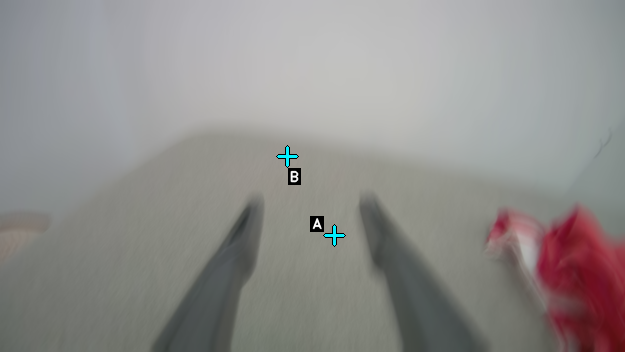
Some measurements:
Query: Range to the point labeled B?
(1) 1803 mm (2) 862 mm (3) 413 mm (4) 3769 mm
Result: 3
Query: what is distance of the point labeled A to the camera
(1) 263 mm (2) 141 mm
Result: 1
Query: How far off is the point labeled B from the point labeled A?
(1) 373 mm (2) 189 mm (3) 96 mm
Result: 2
